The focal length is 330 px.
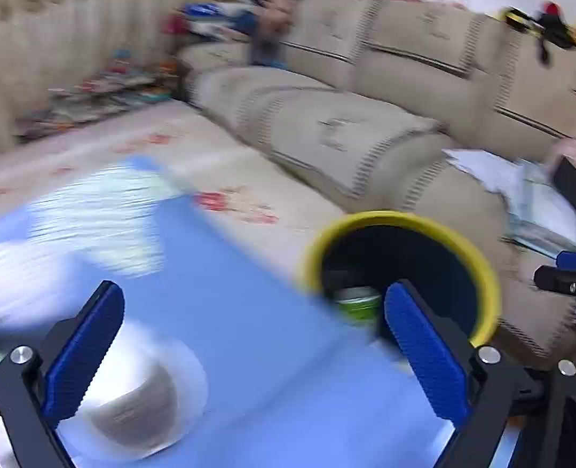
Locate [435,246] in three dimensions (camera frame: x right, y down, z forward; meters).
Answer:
(0.208, 0.022, 0.431)

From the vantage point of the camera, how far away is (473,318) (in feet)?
1.103

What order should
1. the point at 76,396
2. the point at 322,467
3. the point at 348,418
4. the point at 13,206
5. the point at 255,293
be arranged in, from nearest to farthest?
the point at 76,396 < the point at 322,467 < the point at 348,418 < the point at 255,293 < the point at 13,206

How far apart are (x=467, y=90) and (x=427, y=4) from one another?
0.526 meters

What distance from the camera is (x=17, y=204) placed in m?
1.176

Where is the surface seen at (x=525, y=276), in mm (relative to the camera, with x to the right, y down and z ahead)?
(611, 126, 674)

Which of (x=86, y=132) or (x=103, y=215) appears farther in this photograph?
(x=86, y=132)

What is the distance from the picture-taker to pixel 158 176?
37.3 centimetres

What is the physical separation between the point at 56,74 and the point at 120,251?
261.5 centimetres

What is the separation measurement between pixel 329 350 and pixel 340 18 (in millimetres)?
1885

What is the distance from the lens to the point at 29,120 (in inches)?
69.78

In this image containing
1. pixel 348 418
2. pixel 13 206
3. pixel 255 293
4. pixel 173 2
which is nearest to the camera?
pixel 348 418

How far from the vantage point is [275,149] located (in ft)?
4.553

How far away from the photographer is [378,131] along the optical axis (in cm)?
109.6

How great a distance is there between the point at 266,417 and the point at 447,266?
334 mm

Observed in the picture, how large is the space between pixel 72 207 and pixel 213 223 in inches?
6.59

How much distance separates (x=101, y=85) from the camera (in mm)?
1964

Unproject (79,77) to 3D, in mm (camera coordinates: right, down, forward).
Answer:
(-1665, -1235, 2030)

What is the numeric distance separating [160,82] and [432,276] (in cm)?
239.3

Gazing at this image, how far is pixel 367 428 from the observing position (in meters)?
0.192

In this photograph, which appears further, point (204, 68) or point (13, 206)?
point (204, 68)

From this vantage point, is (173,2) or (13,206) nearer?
(13,206)

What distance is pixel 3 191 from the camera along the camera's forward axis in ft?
4.117
